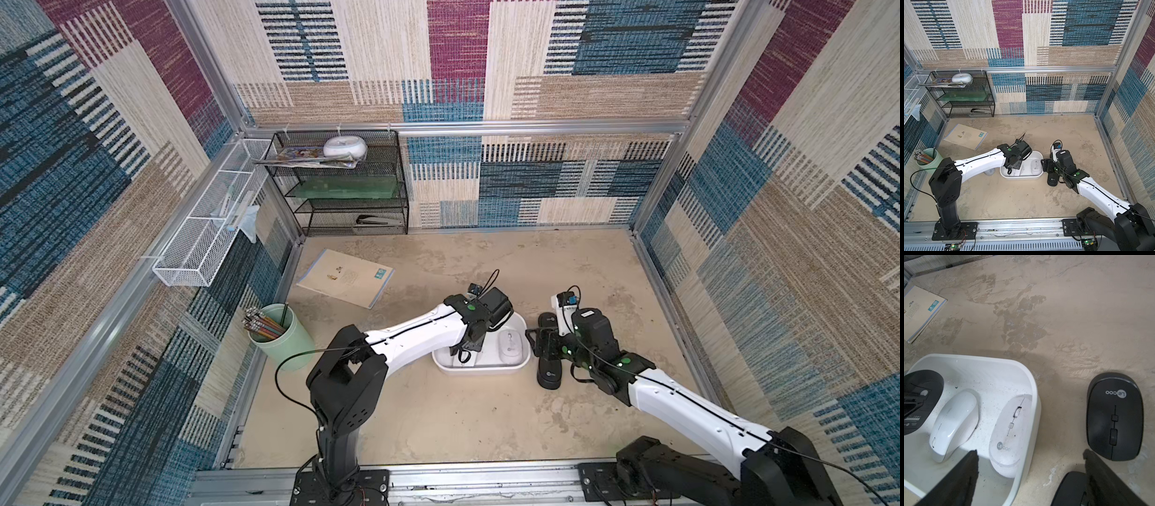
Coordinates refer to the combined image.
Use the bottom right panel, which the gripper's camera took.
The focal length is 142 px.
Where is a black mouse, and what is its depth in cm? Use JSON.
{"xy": [932, 385], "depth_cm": 20.3}
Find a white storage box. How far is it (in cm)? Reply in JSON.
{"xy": [1034, 390], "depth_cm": 16.0}
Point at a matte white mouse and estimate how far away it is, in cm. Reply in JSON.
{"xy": [1012, 433], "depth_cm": 18.7}
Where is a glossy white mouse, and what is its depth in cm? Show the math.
Pixel: (956, 425)
Opposite edges: (938, 416), (969, 438)
Size in pixels = sqrt((969 - 938)^2 + (438 - 416)^2) = 38 px
True size: about 6.2 cm
Distance from the camera = focal length * true size / size in pixels = 142 * 6.2 / 38 = 23.2 cm
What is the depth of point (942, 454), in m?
0.222
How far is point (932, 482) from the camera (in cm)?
18.3
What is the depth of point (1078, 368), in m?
0.224
